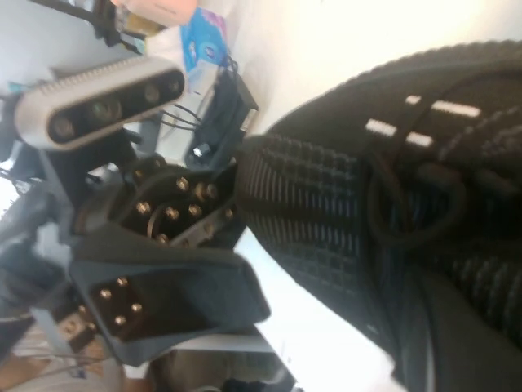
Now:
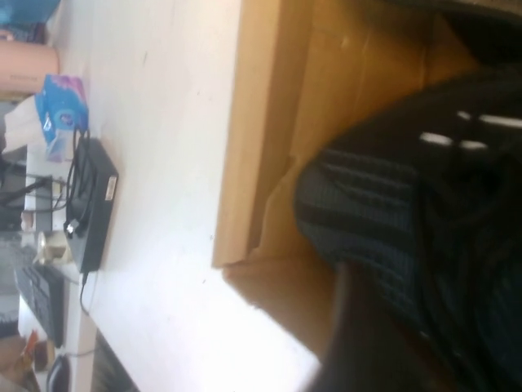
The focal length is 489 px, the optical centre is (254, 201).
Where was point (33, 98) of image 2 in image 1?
[178, 28]
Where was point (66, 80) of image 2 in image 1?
[213, 17]
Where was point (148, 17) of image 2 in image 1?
out of view
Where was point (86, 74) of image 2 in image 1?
[231, 16]
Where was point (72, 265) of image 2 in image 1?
hidden
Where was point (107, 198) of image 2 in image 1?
[242, 128]
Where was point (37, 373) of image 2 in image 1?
hidden
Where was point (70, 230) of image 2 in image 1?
[197, 153]
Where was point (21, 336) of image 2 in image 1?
hidden
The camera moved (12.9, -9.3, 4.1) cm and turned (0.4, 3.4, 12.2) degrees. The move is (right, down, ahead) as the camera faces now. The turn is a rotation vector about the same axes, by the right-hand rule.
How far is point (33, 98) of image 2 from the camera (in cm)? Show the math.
In image 1: (178, 28)
Lens distortion: small
With the camera's turn undone = (178, 28) rotated by (-0.4, -3.4, -12.2) degrees = (113, 53)
Disparity in x = 113 - 33 = 80 px
Pixels from centre = 113 - 254 = -141 px
Depth = (focal length * move right - pixels from centre * move ahead) / disparity = (489 * 12.9 - (-141) * 4.1) / 80 = (6308.1 - (-578.1)) / 80 = 6886.2 / 80 = 86.1 cm
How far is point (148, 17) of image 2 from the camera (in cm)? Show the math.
In image 1: out of view, so can't triangulate
Depth ~ 61.0 cm
